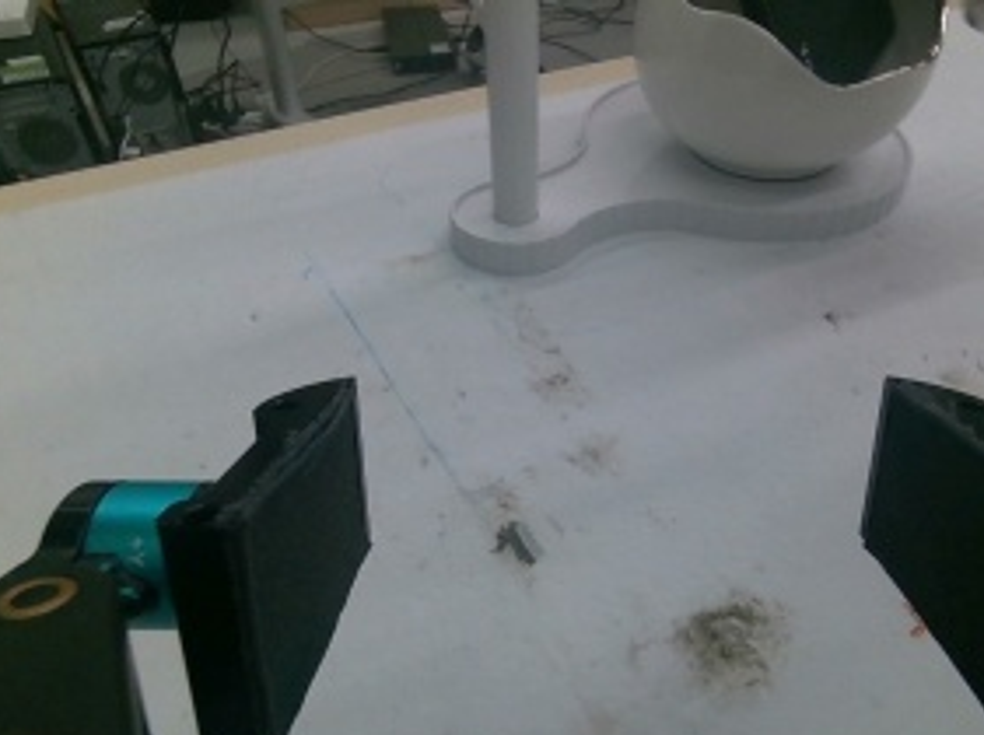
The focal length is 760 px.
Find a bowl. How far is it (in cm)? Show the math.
Position in the image: (782, 92)
Endpoints: (646, 89), (922, 89)
Span in the image = 922 - 646 = 276 px
Real span ≈ 11.7 cm
Distance from the camera = focal length * real span / span in the image = 760 * 11.7 / 276 = 32.2 cm
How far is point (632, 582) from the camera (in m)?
0.220
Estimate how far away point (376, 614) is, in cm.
21.2
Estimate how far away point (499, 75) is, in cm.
29.0
